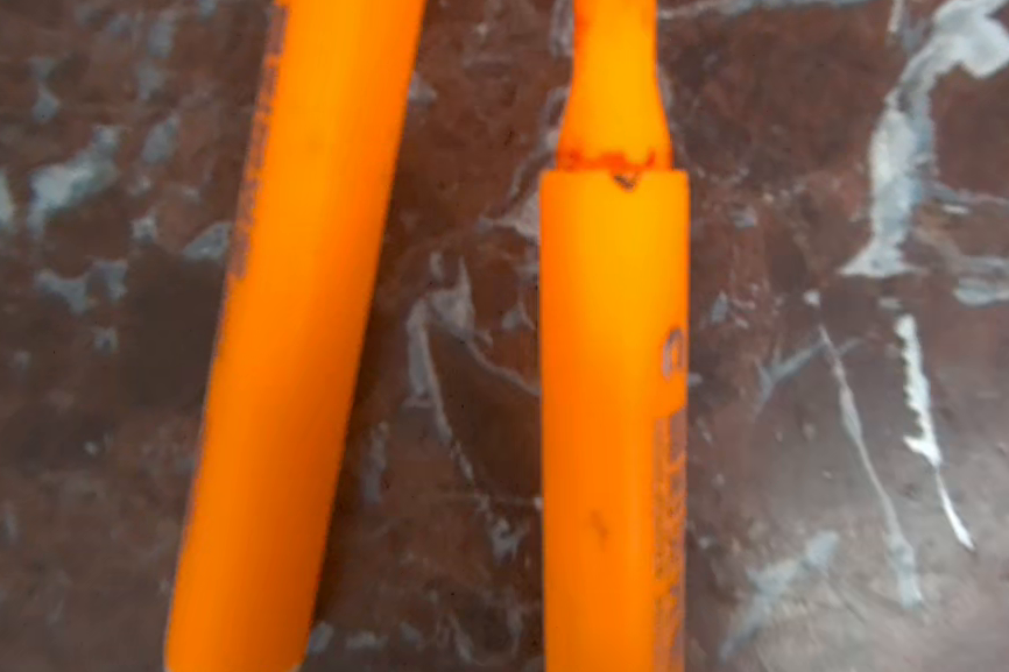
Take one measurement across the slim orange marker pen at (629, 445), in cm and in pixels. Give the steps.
Real size ≈ 1.4 cm
Opposite edges: (542, 445), (685, 445)
Size in the image = 685 − 542 = 143 px
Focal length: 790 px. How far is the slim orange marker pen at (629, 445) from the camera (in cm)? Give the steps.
Depth = focal length × real size ÷ size in the image = 790 × 1.4 ÷ 143 = 7.7 cm
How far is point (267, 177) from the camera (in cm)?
8.2
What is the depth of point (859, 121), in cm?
10.0
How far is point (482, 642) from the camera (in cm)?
10.5
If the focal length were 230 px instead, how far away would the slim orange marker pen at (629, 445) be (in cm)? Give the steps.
Depth = focal length × real size ÷ size in the image = 230 × 1.4 ÷ 143 = 2.3 cm
